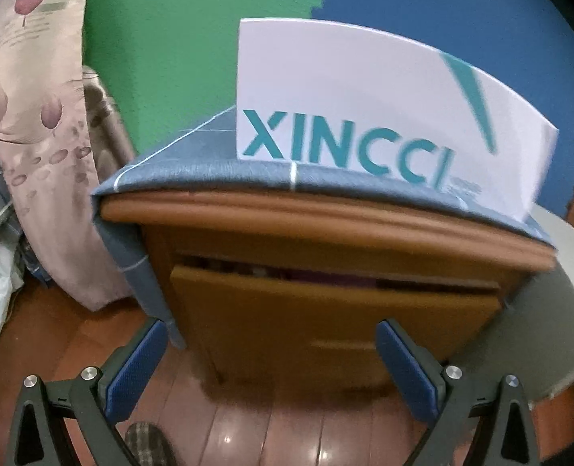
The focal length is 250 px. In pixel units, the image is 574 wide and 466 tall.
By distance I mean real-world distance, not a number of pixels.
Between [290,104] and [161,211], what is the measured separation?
0.138 m

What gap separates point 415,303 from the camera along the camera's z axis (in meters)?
0.249

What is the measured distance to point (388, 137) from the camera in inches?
6.31

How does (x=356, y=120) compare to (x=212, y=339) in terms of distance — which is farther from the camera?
(x=212, y=339)

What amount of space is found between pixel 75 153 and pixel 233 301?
0.470 metres

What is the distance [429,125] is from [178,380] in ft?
2.060

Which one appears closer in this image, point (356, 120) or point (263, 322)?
point (356, 120)

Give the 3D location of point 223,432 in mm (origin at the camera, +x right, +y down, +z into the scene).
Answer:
(-127, 416, 380)

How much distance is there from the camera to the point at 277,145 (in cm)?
19.7

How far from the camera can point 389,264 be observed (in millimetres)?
215

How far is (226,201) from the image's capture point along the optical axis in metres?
0.185

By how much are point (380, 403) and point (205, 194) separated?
1.910 feet

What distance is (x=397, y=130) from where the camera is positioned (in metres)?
0.155

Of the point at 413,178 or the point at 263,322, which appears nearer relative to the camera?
the point at 413,178

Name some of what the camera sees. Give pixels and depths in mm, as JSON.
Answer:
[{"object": "blue checked cloth", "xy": [193, 168], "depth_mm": 191}, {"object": "white XINCCI shoebox", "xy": [374, 100], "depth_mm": 147}, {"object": "wooden nightstand", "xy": [325, 232], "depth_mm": 172}]

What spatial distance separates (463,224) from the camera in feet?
0.556

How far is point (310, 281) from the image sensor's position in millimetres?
252

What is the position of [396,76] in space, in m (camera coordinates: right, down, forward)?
(0.076, -0.107, 0.132)
